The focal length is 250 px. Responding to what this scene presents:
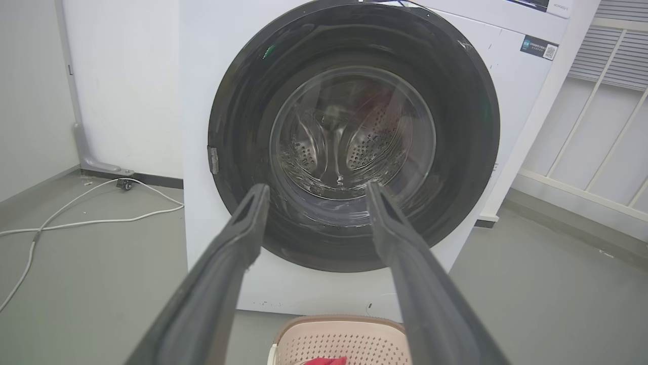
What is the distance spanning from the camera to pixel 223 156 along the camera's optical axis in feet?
1.357

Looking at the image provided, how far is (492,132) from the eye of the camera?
1.318 ft

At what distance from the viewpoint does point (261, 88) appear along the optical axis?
15.07 inches

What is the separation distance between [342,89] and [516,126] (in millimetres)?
324

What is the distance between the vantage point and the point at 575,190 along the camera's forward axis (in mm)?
1405

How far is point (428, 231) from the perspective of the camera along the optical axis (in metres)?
0.490

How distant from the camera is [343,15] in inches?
13.16

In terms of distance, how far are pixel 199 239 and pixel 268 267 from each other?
6.31 inches

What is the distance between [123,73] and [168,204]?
0.532 metres

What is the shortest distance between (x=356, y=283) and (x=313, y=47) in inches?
20.29

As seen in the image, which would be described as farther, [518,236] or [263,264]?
[518,236]

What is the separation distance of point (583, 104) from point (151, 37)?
2077 mm

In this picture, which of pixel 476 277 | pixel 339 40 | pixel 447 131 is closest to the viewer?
pixel 339 40

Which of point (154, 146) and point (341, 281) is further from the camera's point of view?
point (154, 146)

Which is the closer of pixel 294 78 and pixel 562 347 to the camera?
pixel 294 78

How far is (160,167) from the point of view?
43.49 inches

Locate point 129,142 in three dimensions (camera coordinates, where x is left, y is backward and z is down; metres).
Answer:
(0.820, -1.042, -0.145)

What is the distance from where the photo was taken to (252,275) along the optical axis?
1.880 ft

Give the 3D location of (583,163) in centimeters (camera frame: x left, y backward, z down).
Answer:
(-150.4, -135.4, -7.0)

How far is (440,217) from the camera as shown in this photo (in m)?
0.479

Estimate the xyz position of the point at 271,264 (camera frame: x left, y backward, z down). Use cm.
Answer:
(11.5, -56.3, 20.1)

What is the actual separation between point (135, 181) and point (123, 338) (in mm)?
761

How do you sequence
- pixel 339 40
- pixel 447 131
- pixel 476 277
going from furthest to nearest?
pixel 476 277 > pixel 447 131 > pixel 339 40
